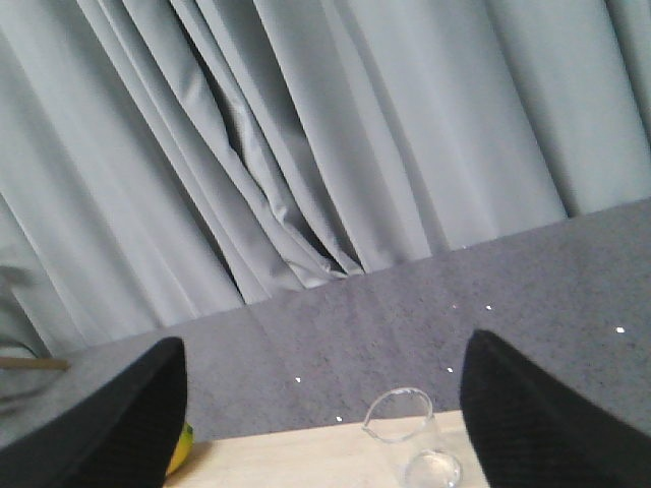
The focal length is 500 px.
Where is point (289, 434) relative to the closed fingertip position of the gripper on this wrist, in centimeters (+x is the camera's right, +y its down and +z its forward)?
(-3.8, 15.7, 35.3)

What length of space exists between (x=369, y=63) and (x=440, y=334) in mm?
360

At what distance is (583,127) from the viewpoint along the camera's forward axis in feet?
2.008

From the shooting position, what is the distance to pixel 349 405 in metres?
0.502

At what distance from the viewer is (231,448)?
487 mm

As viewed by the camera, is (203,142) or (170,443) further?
(203,142)

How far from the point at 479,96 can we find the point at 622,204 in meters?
0.227

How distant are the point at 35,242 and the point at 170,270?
0.871 feet

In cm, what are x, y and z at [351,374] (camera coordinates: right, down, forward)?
(2.4, 15.5, 54.9)

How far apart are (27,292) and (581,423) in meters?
1.103

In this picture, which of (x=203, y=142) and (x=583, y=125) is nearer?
(x=583, y=125)

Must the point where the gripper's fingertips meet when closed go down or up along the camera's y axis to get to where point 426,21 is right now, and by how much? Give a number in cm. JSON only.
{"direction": "up", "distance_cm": 28.3}

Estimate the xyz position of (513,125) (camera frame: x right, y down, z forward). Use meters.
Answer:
(0.229, -0.135, 0.625)

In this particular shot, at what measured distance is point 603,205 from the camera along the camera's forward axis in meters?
0.645

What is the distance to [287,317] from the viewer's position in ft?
2.450

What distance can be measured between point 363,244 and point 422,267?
9.5 cm

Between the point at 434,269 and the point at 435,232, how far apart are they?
73 millimetres

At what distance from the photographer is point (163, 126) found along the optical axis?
2.428ft

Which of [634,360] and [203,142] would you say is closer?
[634,360]

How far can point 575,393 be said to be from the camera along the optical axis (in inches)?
3.41

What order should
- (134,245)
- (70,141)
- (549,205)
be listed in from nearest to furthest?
(549,205) < (70,141) < (134,245)

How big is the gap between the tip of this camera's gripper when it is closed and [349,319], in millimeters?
549

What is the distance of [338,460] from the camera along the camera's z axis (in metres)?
0.415

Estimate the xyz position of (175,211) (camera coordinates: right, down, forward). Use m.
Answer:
(-0.254, -0.036, 0.823)

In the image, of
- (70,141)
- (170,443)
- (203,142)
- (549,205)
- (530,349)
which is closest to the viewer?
(170,443)

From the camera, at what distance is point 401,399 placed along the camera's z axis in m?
0.364

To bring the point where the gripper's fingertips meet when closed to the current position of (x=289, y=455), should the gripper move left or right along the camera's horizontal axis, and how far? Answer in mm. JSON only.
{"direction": "left", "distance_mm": 36}
